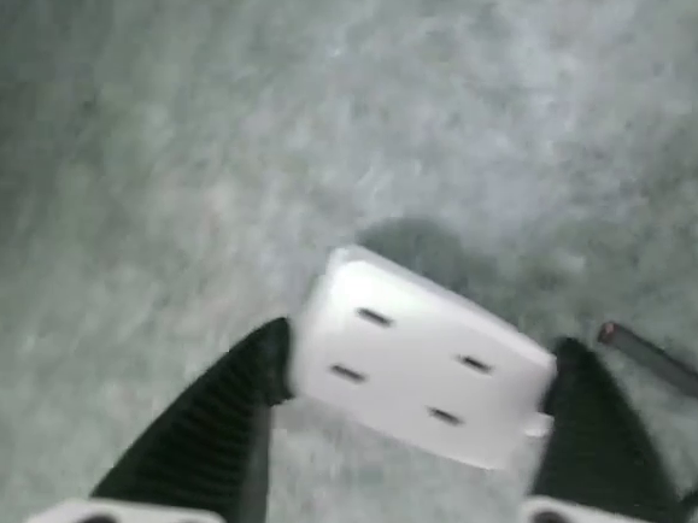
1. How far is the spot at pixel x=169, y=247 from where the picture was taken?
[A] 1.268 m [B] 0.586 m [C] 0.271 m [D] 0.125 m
D
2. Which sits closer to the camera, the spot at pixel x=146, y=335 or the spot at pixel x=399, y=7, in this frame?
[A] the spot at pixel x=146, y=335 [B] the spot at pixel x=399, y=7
B
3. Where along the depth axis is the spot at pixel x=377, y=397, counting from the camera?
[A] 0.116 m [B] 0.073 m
A
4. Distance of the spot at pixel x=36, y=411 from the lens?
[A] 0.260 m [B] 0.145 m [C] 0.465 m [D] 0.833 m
B
